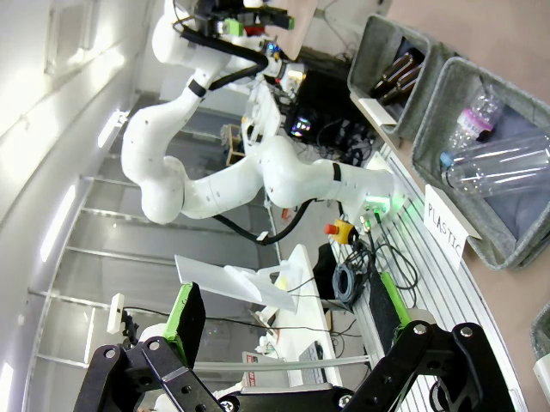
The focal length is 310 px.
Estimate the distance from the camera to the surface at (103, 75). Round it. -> About 370 centimeters
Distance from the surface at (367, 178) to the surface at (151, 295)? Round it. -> About 310 centimeters
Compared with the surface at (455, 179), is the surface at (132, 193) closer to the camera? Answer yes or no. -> No
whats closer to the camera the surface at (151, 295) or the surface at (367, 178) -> The surface at (367, 178)
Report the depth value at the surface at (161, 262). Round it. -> About 359 centimeters
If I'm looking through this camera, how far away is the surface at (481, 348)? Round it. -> About 8 centimeters
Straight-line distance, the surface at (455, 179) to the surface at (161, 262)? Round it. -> About 358 centimeters
